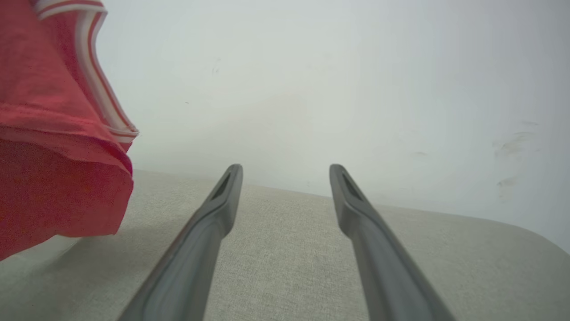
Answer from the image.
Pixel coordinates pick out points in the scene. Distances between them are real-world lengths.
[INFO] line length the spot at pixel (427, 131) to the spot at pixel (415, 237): 285mm
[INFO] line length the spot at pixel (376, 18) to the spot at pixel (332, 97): 187mm
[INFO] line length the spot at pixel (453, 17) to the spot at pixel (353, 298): 552mm
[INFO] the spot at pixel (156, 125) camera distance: 696mm
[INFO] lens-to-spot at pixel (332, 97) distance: 537mm
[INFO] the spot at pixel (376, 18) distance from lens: 461mm
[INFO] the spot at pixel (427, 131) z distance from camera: 508mm
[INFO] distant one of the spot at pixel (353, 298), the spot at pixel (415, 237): the spot at pixel (415, 237)
